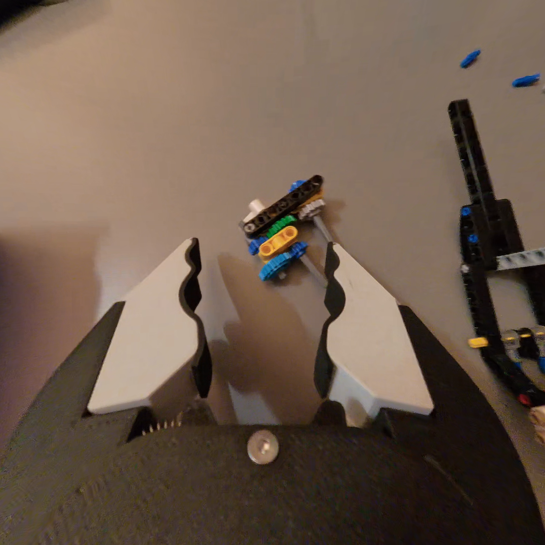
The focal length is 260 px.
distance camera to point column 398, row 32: 21.2 cm
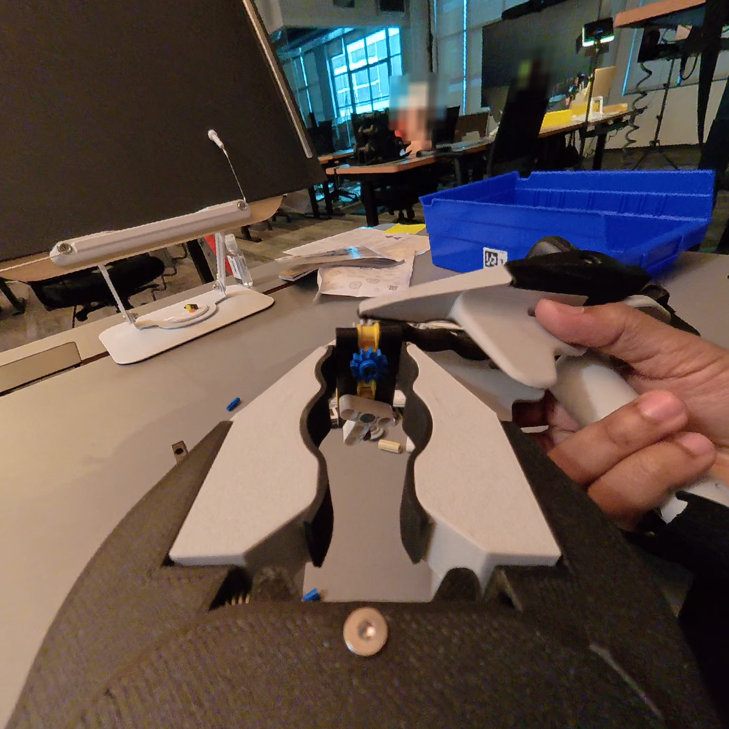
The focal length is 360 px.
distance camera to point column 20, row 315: 322.2 cm
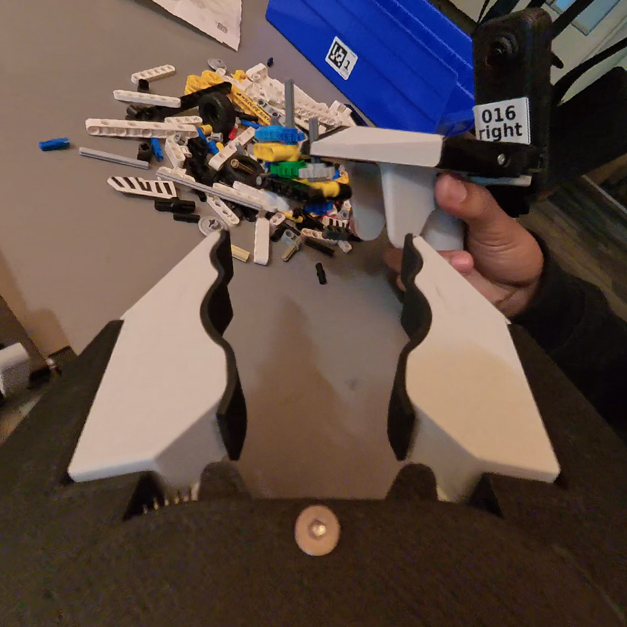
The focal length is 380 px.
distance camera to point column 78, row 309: 18.8 cm
